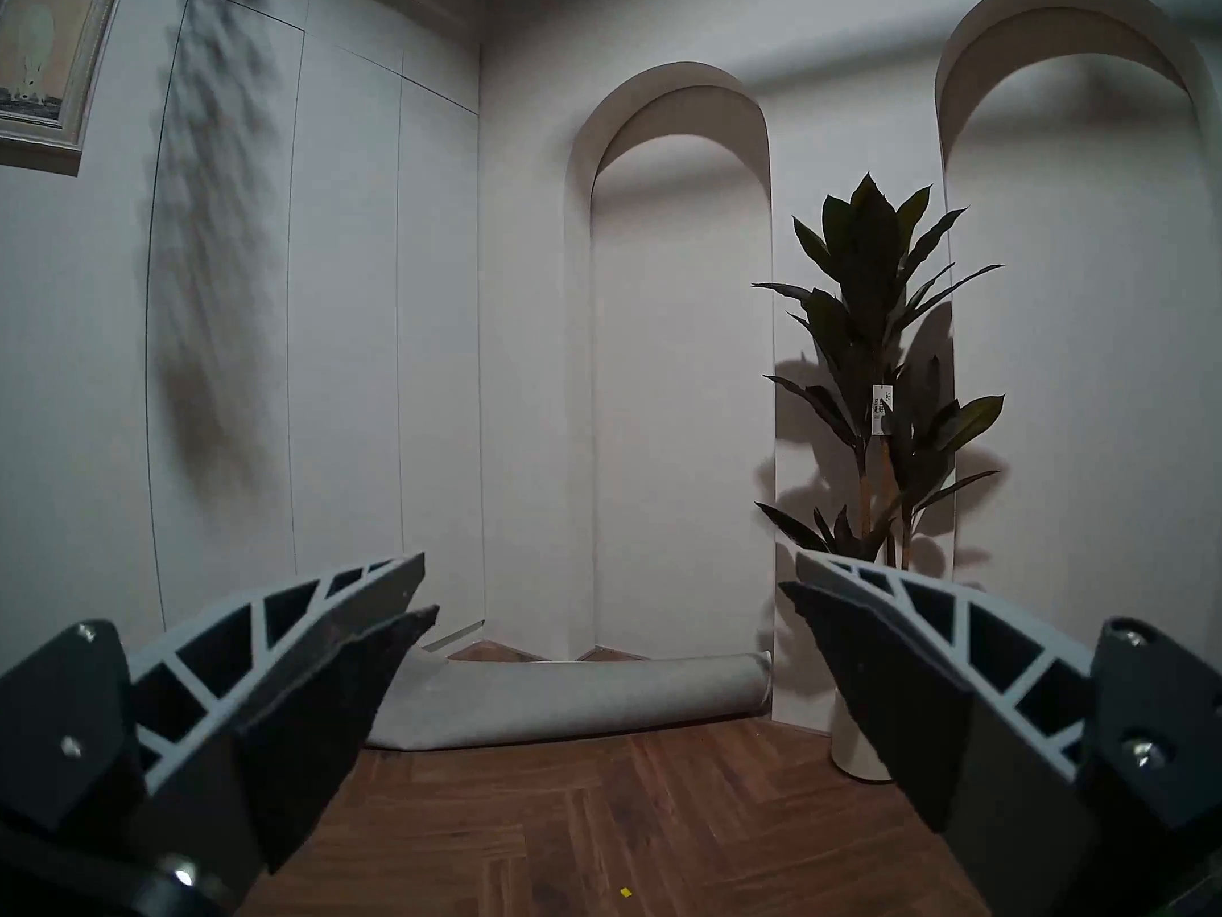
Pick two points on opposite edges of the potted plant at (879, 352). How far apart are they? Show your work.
Physical size ~ 85.6 cm
Edge pixels: (878, 189), (881, 551)
Size in the image = sqrt((881 - 878)**2 + (551 - 189)**2) = 362 px
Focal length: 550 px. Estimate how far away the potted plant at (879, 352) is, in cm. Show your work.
Depth = focal length * physical size / size in the image = 550 * 85.6 / 362 = 130.1 cm
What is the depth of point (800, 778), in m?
1.343
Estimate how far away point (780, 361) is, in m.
1.672
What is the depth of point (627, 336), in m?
2.133
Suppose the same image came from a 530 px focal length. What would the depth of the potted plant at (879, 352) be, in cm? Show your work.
Depth = focal length * physical size / size in the image = 530 * 85.6 / 362 = 125.3 cm
